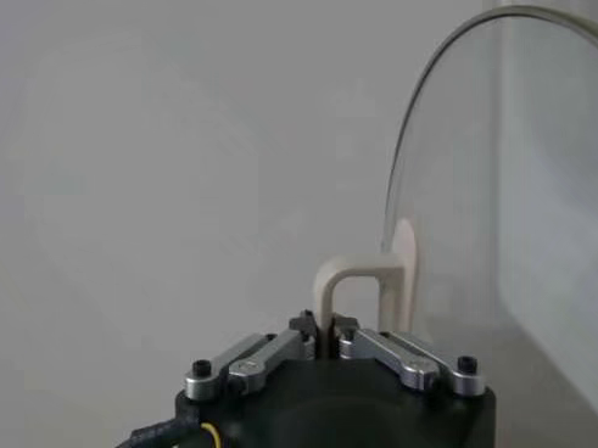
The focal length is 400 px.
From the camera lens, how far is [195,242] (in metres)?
0.593

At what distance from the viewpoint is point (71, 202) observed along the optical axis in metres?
0.588

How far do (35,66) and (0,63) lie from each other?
51mm

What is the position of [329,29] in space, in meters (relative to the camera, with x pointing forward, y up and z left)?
(0.500, 0.240, -0.038)

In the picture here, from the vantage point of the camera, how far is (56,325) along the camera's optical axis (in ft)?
2.133

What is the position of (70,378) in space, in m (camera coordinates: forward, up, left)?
(0.677, -0.264, 0.393)

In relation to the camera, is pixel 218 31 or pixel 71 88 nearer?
pixel 218 31

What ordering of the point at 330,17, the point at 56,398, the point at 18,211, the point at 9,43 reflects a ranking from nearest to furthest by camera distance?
the point at 330,17 < the point at 9,43 < the point at 18,211 < the point at 56,398

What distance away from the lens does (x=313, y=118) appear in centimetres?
53.2

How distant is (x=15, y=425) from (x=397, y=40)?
0.893 m

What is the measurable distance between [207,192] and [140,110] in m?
0.141

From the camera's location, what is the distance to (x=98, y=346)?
2.152 ft

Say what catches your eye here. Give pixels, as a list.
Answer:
- glass (541,230)

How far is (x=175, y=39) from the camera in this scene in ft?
1.681

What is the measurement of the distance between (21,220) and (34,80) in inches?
8.18

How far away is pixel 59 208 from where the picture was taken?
593 mm

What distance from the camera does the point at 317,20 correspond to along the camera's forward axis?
1.631ft

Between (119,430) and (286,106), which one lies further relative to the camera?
(119,430)
